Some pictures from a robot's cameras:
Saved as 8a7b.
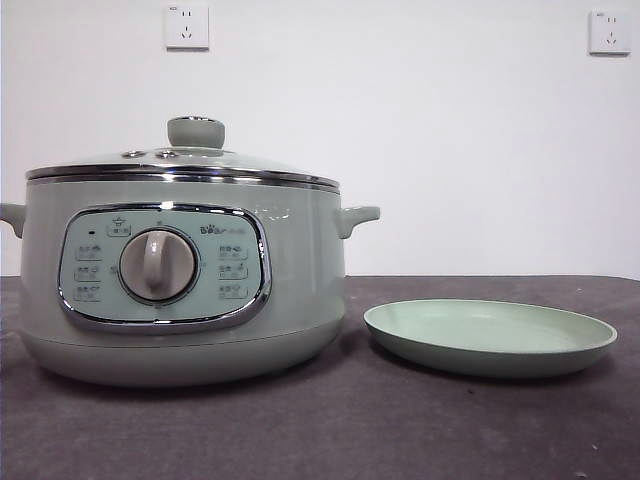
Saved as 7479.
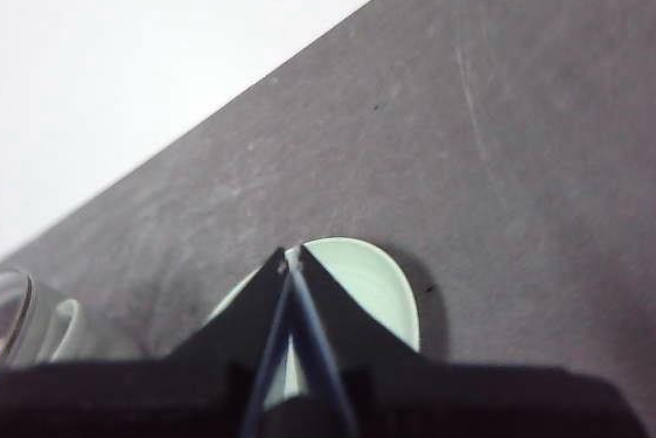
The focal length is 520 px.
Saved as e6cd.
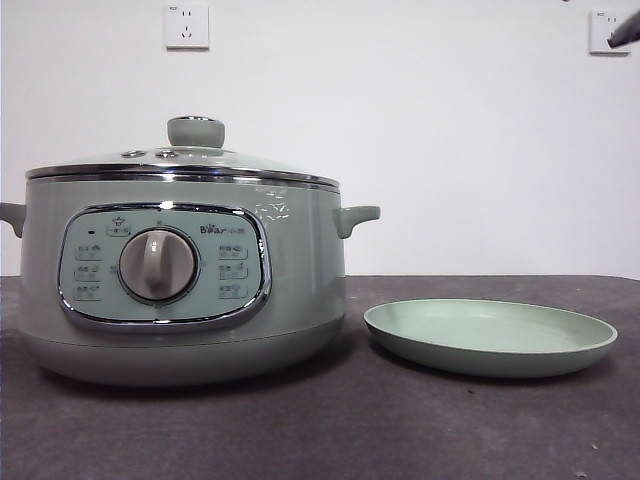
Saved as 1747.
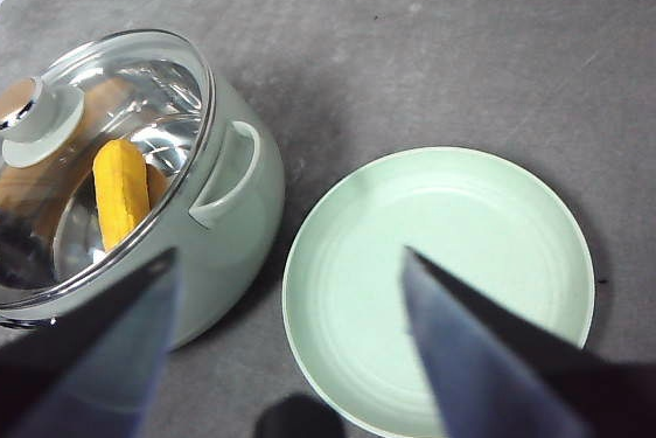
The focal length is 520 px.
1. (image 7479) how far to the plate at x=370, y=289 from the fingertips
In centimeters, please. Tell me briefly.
23.9 centimeters, roughly.
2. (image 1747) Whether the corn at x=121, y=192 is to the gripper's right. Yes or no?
no
